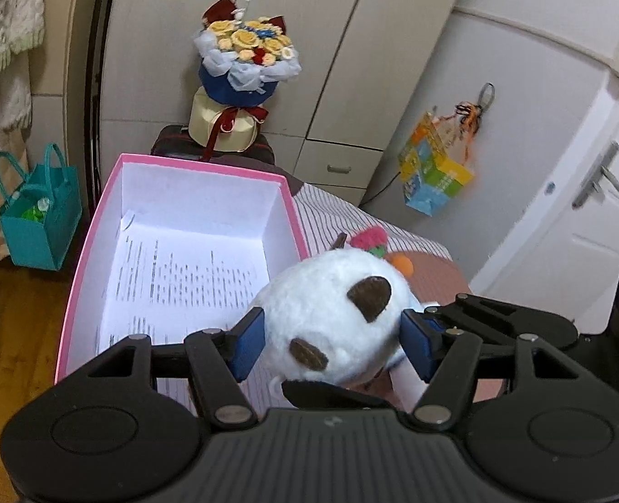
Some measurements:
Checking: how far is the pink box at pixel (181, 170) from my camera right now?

14.7 inches.

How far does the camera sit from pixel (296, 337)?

5.2 inches.

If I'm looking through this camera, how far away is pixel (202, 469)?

1.8 inches.

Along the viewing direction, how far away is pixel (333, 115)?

43.9 inches.

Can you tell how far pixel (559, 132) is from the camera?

24.0 inches.

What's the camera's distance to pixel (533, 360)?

3.2 inches.

